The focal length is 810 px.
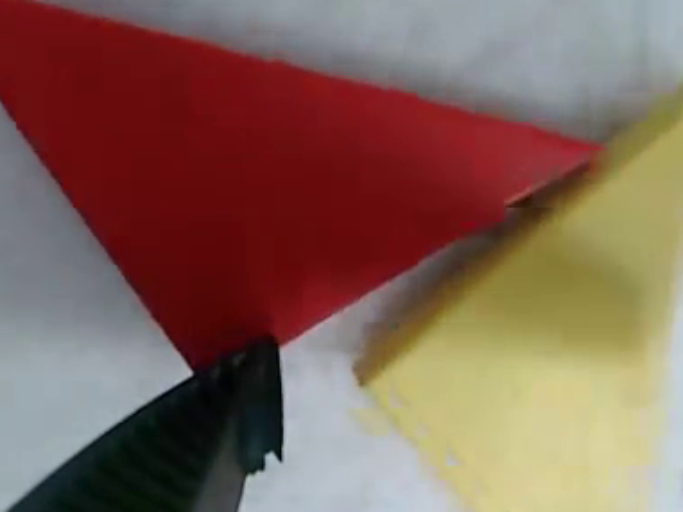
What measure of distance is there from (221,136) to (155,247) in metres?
0.019

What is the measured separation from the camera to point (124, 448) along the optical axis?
0.328ft

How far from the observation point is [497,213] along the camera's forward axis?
0.126 metres

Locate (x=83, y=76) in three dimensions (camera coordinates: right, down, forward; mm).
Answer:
(-36, -25, 110)

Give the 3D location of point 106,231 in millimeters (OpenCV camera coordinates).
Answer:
(-34, -4, 117)

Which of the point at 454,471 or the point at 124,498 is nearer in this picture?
the point at 124,498

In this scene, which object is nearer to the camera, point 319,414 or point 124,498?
point 124,498

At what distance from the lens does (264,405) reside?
0.121m

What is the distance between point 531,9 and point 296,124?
39mm

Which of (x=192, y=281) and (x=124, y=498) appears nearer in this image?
(x=124, y=498)

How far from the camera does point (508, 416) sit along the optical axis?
0.138 m

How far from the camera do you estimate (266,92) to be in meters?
0.115

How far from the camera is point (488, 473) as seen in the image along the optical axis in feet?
0.464

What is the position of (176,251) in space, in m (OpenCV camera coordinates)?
(-0.025, -0.001, 0.120)

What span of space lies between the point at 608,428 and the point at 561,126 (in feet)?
0.178

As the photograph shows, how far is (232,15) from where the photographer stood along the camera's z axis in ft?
0.371

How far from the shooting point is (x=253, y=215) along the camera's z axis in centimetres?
12.0

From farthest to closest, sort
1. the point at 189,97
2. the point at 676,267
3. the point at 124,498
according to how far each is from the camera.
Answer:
the point at 676,267 > the point at 189,97 > the point at 124,498

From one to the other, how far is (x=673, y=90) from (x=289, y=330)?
71mm

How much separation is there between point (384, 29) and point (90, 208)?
1.97 inches

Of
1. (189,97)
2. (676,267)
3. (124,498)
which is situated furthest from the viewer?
(676,267)

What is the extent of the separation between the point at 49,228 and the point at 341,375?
5.1 centimetres

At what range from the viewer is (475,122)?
0.122 metres
